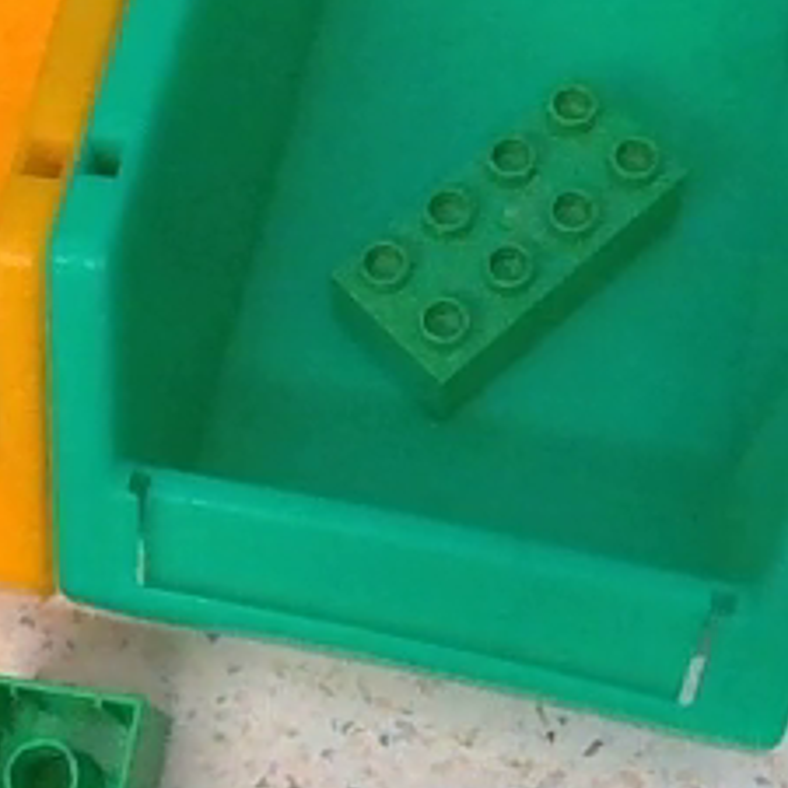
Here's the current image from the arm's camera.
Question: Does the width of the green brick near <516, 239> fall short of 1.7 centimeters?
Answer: no

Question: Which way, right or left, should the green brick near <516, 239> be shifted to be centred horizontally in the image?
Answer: left

